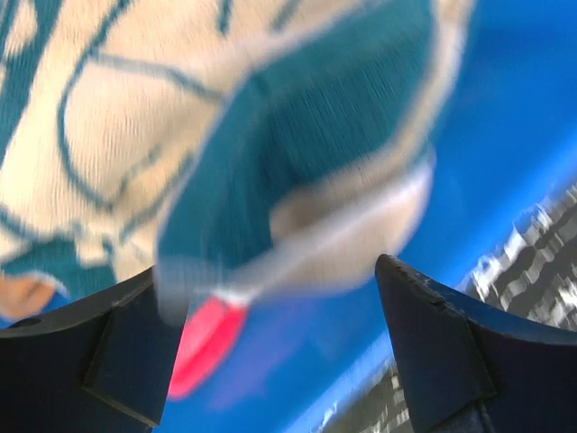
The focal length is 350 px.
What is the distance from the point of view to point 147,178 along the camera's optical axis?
16.6 cm

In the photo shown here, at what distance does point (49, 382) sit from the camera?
62 millimetres

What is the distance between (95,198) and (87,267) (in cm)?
4.5

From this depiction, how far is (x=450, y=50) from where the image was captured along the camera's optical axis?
0.499 feet

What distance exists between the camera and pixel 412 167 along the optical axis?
15.4 centimetres

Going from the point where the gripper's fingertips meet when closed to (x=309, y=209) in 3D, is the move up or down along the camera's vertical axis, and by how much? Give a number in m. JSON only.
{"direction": "up", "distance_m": 0.024}

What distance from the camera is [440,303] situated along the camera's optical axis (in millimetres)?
93

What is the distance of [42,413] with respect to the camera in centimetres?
6.5

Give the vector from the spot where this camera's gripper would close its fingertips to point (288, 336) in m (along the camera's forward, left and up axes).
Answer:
(0.051, -0.001, -0.048)

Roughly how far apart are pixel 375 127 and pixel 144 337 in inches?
4.55

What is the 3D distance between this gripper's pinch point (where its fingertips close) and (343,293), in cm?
5.4

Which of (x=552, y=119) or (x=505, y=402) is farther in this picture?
(x=552, y=119)

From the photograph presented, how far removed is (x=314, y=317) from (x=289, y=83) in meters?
0.122

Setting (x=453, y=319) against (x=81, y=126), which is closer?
(x=453, y=319)

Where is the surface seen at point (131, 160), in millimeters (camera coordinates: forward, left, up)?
(157, 71, 27)

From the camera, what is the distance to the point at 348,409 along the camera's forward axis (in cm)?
33.6

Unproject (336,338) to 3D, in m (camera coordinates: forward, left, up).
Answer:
(0.175, -0.023, -0.059)

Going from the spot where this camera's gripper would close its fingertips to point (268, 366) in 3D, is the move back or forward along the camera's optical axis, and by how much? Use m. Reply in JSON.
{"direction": "forward", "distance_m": 0.050}

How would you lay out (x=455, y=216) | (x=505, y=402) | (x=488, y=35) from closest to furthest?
(x=505, y=402), (x=455, y=216), (x=488, y=35)

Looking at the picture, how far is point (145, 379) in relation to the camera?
10.3 centimetres

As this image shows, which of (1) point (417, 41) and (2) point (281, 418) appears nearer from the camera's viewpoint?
(1) point (417, 41)

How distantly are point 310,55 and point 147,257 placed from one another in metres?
0.127

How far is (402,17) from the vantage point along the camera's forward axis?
5.60 inches

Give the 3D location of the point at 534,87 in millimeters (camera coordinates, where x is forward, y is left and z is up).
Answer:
(166, -117, 63)

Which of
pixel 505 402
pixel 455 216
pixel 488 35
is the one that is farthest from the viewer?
pixel 488 35

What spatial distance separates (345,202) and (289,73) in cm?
5.9
